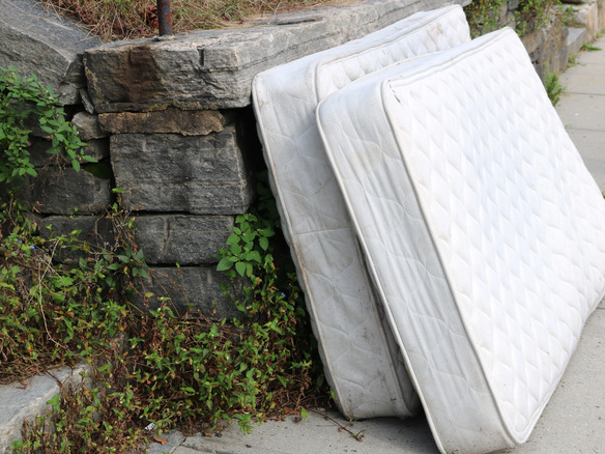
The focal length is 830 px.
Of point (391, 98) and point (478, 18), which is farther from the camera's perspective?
point (478, 18)

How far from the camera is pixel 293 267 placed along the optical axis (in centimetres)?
259

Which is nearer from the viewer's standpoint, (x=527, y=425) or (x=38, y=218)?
(x=527, y=425)

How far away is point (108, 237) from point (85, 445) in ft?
2.22

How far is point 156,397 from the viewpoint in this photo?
2.53 m

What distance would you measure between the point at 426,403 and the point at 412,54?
138cm

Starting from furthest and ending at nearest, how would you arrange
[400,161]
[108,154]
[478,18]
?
[478,18], [108,154], [400,161]

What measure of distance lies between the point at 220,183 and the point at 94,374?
66cm

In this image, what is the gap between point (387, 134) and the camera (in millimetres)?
2152

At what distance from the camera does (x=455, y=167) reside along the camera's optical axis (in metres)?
2.34

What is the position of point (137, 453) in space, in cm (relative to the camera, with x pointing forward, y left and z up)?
(234, 47, -64)

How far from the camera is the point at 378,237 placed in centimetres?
220

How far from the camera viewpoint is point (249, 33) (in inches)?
103

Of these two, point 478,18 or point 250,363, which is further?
point 478,18

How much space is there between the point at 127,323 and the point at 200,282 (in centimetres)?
26

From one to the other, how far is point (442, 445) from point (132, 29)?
65.9 inches

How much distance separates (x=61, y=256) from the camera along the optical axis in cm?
264

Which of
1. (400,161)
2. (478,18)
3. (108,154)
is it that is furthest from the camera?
(478,18)

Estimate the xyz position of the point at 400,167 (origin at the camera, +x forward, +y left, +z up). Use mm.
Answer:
(2158, -255, 155)

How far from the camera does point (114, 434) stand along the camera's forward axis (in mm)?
2300

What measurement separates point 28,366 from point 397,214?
1.12 meters

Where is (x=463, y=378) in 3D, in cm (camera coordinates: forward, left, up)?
(217, -42, -40)

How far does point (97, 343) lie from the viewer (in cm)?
243
